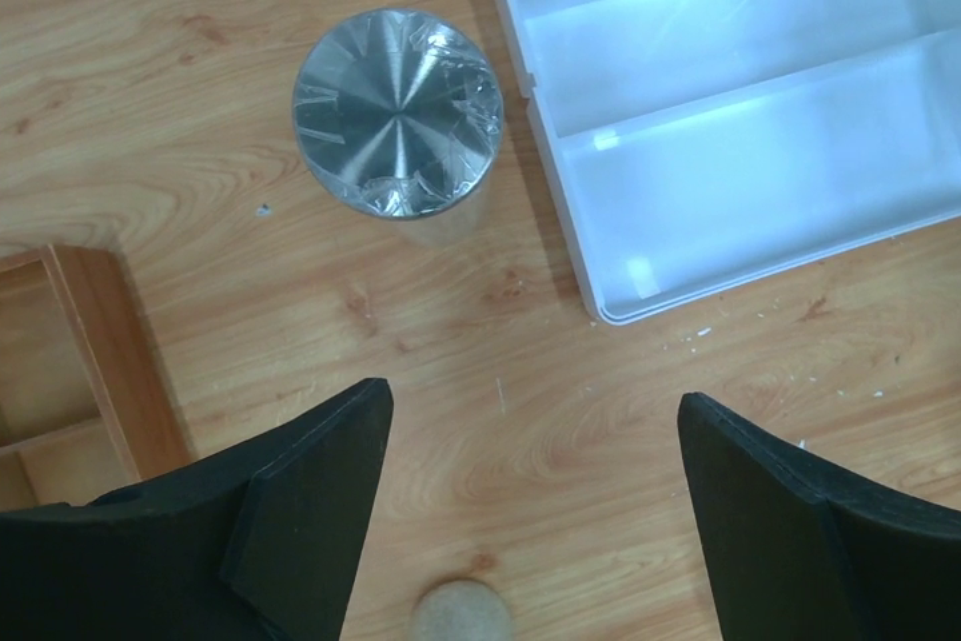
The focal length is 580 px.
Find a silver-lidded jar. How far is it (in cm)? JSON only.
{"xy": [397, 92], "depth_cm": 18.8}
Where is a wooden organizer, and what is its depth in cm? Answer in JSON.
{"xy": [82, 426], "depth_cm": 28.7}
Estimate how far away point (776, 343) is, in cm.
36.6
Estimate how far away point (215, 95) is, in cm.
32.7
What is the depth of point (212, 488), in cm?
7.9
